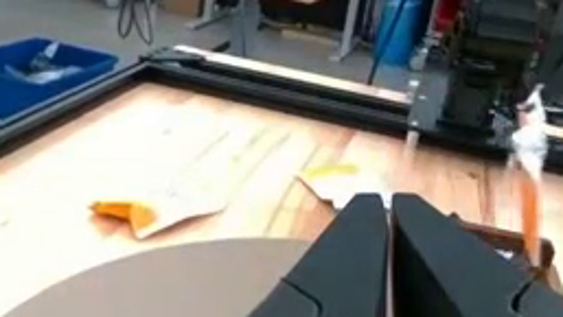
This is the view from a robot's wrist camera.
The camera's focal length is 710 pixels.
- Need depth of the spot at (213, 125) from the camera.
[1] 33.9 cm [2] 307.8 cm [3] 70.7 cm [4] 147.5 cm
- [3]
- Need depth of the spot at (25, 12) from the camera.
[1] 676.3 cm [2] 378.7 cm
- [2]
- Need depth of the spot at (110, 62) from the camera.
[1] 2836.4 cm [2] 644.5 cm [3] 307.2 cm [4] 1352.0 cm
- [3]
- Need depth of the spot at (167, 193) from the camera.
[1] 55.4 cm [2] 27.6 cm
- [1]
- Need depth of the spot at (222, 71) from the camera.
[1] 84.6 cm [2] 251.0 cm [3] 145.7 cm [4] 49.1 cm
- [1]
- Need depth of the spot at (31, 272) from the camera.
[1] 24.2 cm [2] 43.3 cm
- [2]
